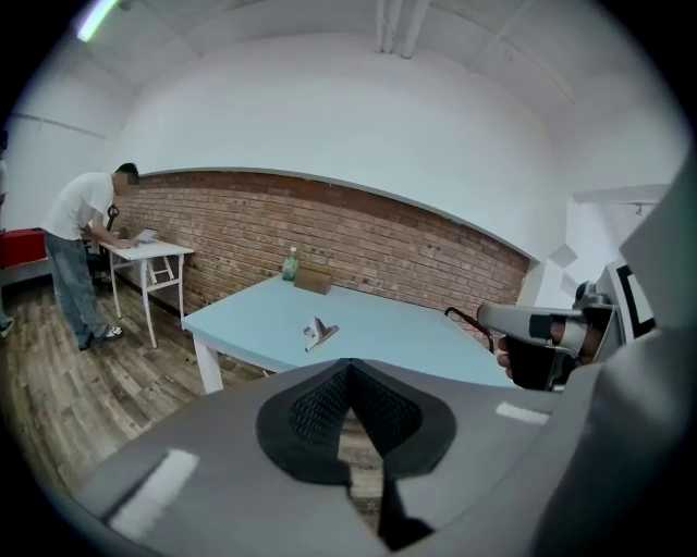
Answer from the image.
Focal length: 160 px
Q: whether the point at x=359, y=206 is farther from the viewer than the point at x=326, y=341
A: yes
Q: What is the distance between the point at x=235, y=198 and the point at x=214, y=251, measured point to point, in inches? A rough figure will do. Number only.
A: 18
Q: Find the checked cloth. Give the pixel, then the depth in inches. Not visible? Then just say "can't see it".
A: can't see it
